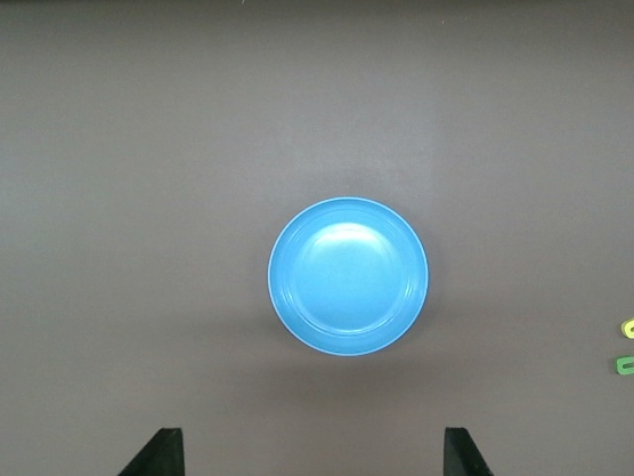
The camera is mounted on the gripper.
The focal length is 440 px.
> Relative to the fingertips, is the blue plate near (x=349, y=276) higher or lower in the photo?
Higher.
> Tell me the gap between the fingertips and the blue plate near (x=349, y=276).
Around 40.5 cm.
